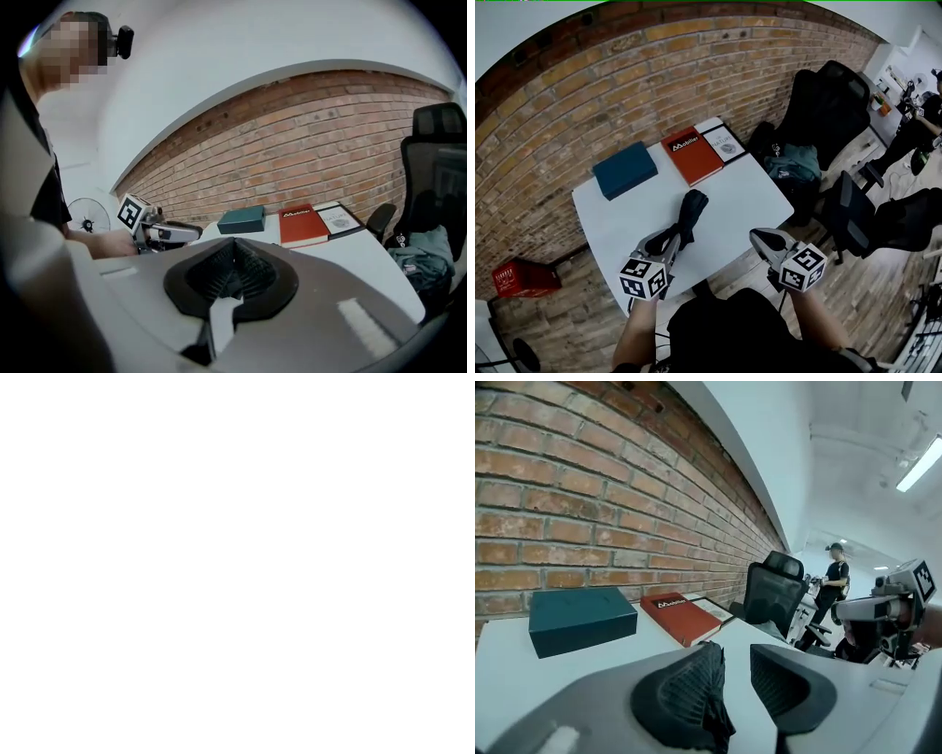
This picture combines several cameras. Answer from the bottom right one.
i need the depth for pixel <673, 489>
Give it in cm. 45.8
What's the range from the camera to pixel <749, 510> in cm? 91.7
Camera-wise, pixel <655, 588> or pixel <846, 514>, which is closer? pixel <655, 588>
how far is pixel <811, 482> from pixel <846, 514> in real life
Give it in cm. 102.7
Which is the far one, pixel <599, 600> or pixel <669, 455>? pixel <669, 455>
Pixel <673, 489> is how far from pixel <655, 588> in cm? 36.9
